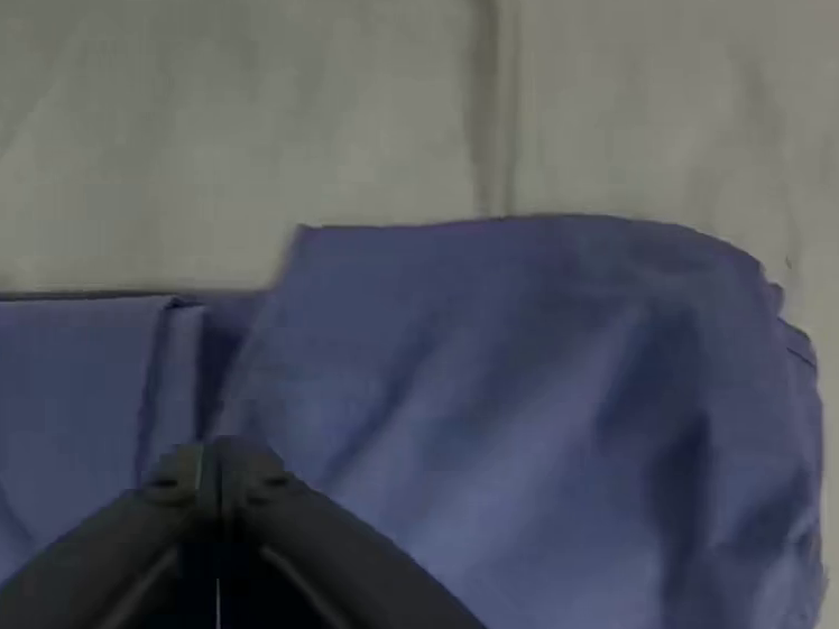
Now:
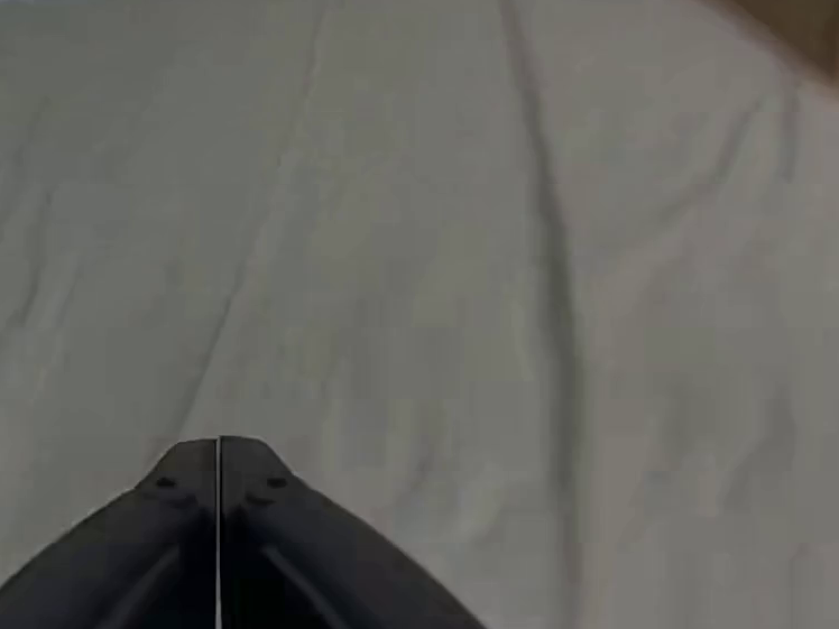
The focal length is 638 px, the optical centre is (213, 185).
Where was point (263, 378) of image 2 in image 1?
[134, 39]
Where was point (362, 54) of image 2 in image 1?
out of view
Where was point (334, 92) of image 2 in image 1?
out of view
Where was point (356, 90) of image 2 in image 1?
out of view
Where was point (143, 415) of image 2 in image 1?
[4, 90]
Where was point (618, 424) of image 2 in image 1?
[552, 82]
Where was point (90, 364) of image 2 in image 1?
out of view
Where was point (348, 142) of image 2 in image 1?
out of view
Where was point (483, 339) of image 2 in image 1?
out of view
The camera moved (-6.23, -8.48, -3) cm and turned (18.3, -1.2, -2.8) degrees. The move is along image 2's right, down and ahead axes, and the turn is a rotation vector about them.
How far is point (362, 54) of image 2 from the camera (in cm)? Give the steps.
Match in image 1: out of view, so can't triangulate
Depth ≈ 64.5 cm
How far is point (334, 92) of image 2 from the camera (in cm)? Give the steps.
Match in image 1: out of view, so can't triangulate
Depth ≈ 59.4 cm
